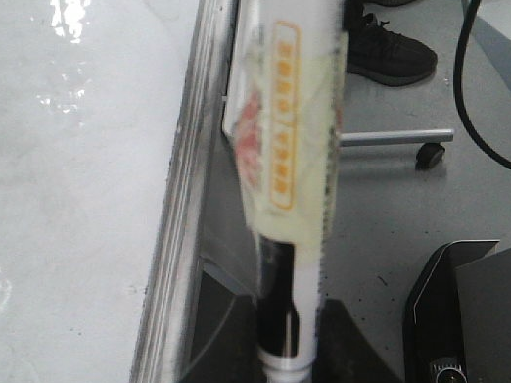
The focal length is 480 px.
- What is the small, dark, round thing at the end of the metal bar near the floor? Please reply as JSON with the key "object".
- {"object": "caster wheel"}
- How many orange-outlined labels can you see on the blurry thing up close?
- One
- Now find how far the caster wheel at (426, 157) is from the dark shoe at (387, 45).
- Looks like 31.2 centimeters.
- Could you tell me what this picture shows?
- A blurry, light-colored packet with an orange-outlined label is close to the camera, beside a pale surface with a metallic-looking edge, with a gray floor and dark footwear beyond.
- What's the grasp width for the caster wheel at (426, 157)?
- Around 5.6 centimeters across.
